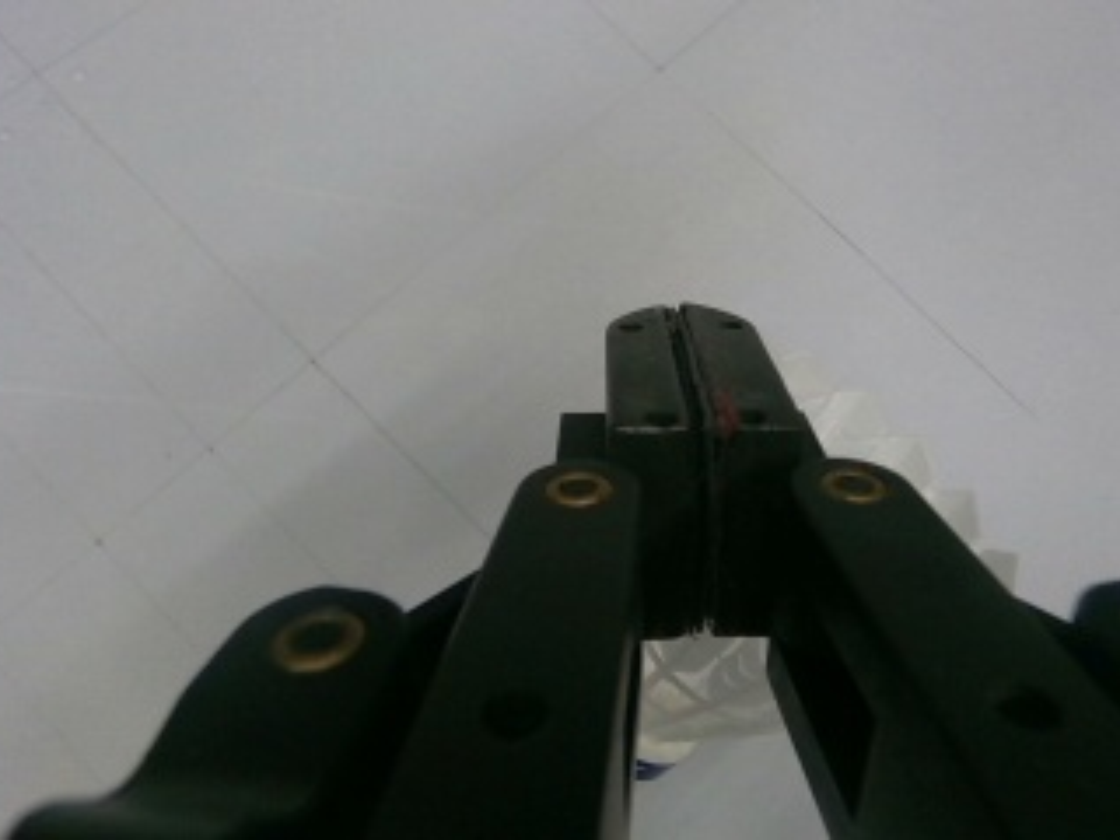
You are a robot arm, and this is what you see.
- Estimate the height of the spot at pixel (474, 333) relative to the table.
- 0.0cm
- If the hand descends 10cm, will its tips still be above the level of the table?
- No
